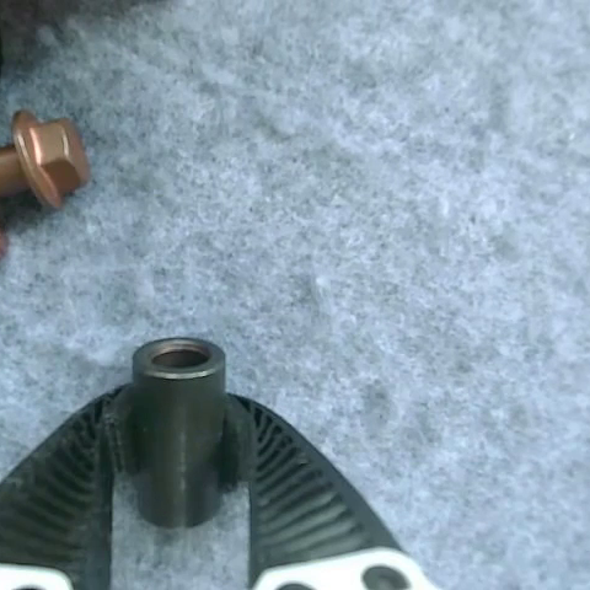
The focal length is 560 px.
- the black sleeve real width (millimetres): 21
- length estimate for the black sleeve (millimetres): 37
